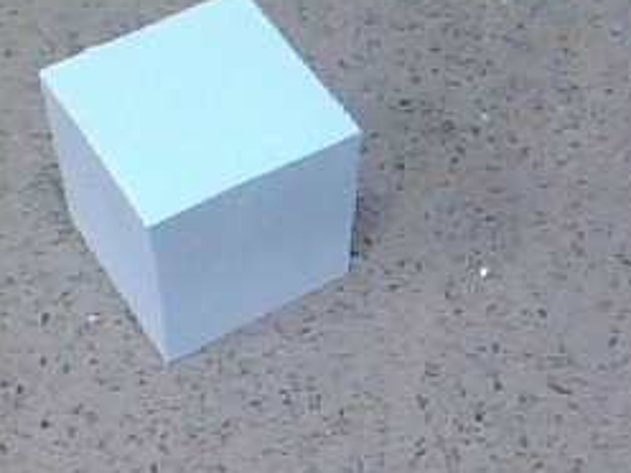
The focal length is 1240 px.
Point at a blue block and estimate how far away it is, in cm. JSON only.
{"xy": [209, 158], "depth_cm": 30.1}
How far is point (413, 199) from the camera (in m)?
0.37
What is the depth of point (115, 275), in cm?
34.6
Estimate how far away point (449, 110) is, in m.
0.39
